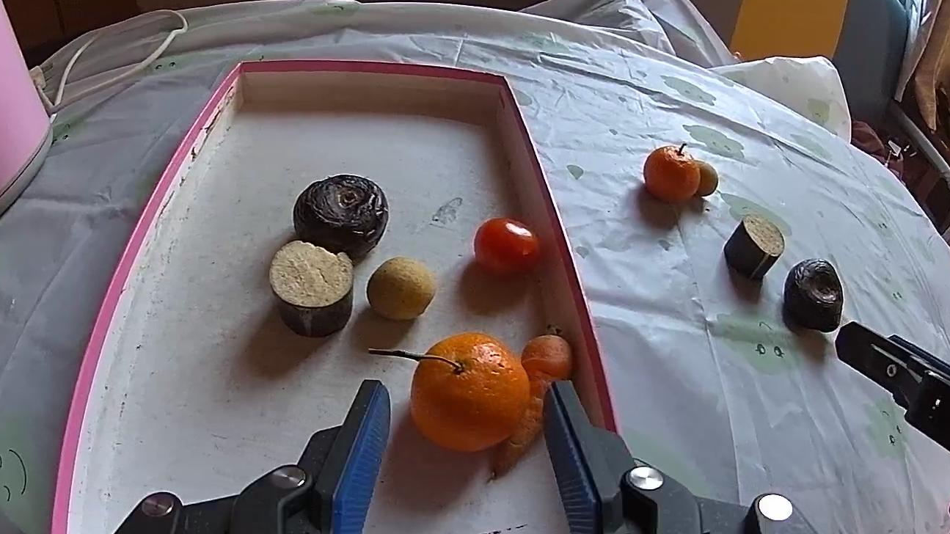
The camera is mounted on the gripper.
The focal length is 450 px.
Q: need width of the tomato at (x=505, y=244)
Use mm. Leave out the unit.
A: 29
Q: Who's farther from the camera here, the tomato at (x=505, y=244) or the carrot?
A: tomato
